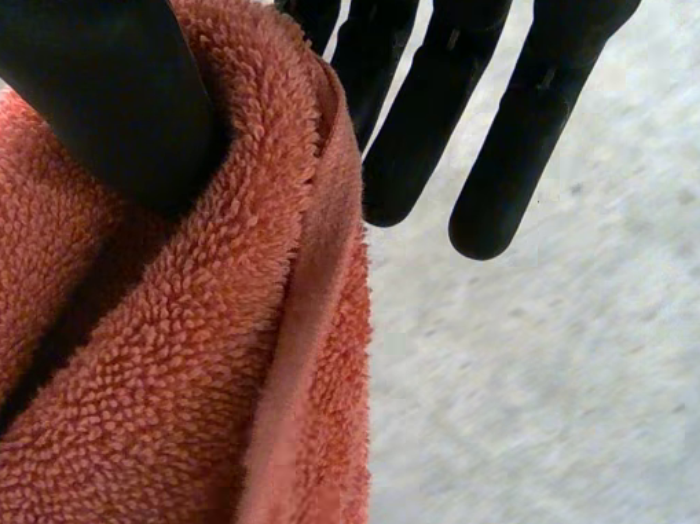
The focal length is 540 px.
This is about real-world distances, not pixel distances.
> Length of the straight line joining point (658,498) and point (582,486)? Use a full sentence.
A straight line from point (658,498) to point (582,486) would be 70 millimetres long.
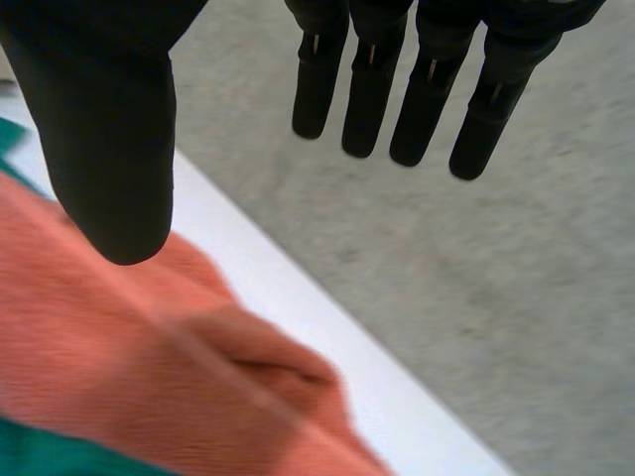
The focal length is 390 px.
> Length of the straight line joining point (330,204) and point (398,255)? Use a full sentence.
A straight line from point (330,204) to point (398,255) would be 130 millimetres long.
